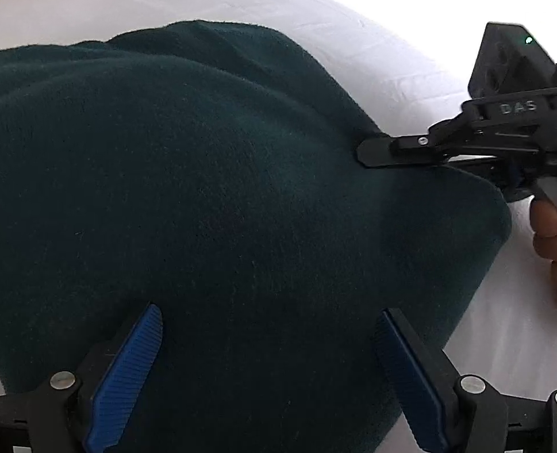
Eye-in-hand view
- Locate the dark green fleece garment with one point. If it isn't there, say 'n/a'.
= (176, 204)
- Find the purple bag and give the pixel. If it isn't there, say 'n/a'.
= n/a
